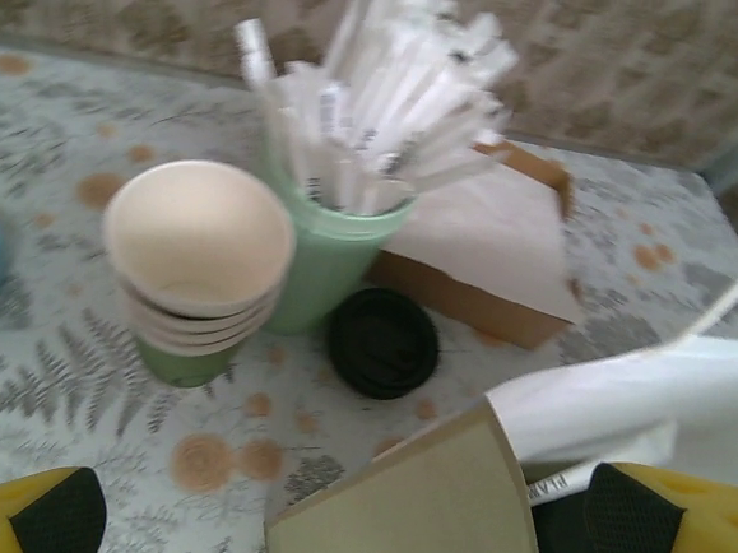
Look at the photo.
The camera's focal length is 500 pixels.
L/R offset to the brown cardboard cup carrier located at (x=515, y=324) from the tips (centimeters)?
Probably 16.1 centimeters right.

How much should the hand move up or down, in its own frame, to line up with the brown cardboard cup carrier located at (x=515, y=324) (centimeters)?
The gripper should go 13.8 centimeters down.

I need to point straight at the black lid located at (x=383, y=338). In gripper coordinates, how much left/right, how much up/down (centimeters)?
It's 3.7 centimeters right and 13.1 centimeters down.

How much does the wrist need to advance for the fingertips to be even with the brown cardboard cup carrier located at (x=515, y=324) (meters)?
Around 0.328 meters forward.

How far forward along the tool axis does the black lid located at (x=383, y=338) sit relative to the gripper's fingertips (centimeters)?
Looks like 28.9 centimeters.

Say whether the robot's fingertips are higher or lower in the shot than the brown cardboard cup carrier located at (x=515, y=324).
In the shot, the robot's fingertips appear lower than the brown cardboard cup carrier located at (x=515, y=324).

